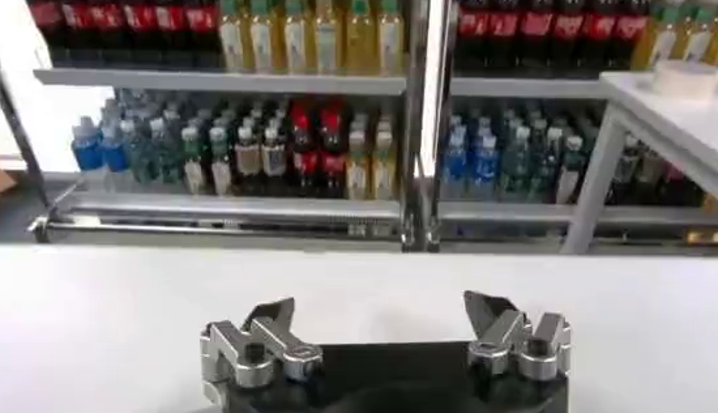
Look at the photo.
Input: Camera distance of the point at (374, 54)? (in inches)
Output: 39.8 inches
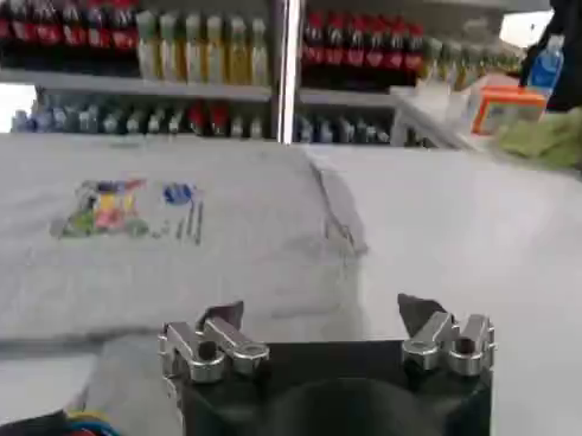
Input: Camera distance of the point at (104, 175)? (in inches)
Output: 20.6 inches
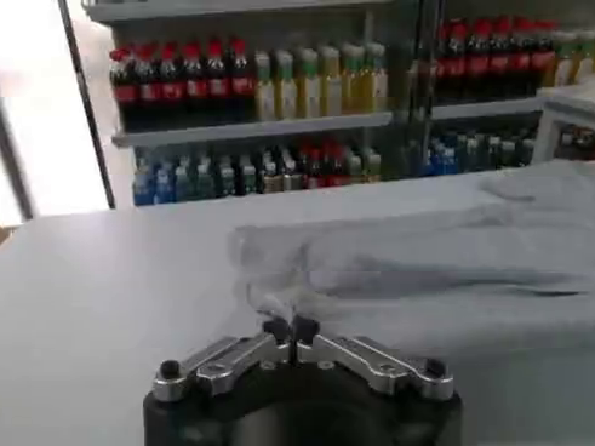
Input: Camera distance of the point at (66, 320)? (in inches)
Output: 12.7 inches
